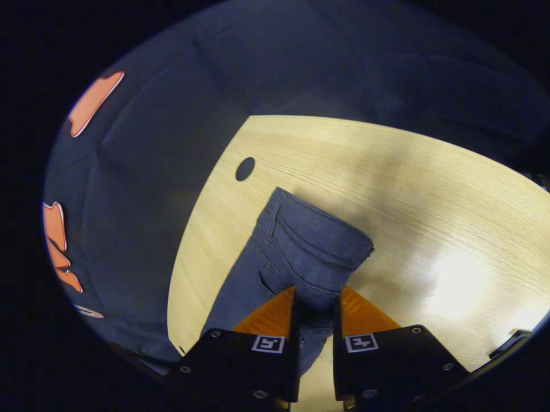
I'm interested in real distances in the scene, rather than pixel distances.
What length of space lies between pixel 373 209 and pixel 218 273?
0.281 m

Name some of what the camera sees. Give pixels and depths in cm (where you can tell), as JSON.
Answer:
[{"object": "jeans", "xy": [310, 240]}, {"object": "table", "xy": [431, 189], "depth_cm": 14.2}]

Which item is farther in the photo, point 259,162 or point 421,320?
point 259,162

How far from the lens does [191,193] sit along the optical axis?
424mm

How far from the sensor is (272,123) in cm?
35.1

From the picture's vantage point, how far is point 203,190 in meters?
0.436

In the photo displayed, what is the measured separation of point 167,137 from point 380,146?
0.390 m

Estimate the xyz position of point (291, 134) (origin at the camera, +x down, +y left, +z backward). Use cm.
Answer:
(-14.3, -2.5, -29.9)

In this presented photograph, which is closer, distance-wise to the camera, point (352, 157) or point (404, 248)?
point (404, 248)

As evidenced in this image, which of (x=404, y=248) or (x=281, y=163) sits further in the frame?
(x=281, y=163)

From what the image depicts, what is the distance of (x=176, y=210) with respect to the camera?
0.411m

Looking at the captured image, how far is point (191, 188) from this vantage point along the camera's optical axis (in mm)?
417

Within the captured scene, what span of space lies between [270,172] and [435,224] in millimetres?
248

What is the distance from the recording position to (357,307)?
3.61 inches

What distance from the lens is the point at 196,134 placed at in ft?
1.171

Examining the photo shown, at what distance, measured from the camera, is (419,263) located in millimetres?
126

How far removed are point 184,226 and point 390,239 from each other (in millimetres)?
466

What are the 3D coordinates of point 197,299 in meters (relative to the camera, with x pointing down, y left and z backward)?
(0.230, 0.185, -0.336)
